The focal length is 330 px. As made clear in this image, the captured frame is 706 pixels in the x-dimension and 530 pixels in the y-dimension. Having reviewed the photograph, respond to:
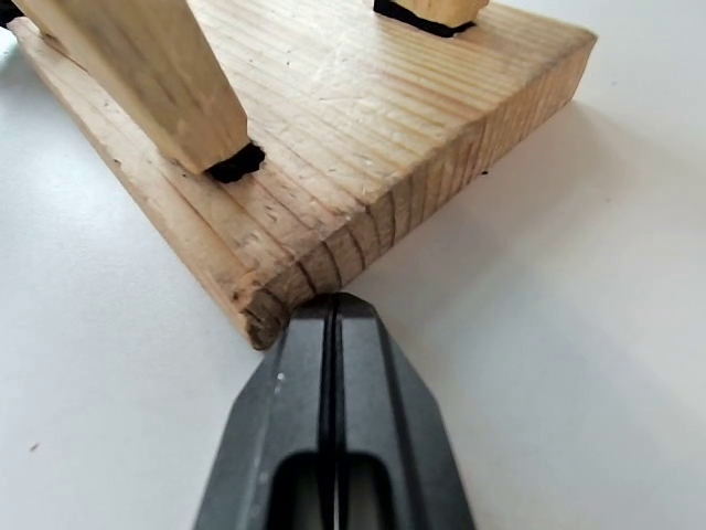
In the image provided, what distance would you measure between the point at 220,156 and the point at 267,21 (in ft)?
0.31

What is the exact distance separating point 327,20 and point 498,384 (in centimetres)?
15.8

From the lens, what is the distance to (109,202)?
131 millimetres

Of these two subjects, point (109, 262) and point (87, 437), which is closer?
point (87, 437)

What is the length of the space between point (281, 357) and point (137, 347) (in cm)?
5.6

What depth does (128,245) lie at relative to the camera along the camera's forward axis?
0.12 metres

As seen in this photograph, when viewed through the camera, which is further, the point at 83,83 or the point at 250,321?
the point at 83,83

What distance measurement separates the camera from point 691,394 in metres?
0.08

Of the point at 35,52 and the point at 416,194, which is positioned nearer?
the point at 416,194

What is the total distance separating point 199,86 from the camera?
3.18 inches

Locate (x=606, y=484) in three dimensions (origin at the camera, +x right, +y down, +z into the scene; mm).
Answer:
(60, 45, 76)

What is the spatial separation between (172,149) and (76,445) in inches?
3.23

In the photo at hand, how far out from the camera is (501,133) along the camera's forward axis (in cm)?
11.7

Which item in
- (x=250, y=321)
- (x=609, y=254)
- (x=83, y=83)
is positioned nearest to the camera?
(x=250, y=321)

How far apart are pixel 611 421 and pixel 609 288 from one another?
0.128 ft

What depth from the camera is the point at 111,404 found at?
0.09m

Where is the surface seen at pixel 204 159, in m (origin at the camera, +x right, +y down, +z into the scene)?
(-0.038, -0.034, 0.092)

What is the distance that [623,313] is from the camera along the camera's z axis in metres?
0.10

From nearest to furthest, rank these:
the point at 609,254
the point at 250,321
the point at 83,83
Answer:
the point at 250,321 → the point at 609,254 → the point at 83,83

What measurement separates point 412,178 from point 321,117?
3.8 centimetres

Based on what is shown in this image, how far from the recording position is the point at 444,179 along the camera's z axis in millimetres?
107

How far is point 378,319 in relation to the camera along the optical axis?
0.08 meters

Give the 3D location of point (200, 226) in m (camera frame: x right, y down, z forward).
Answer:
(-0.038, -0.015, 0.089)
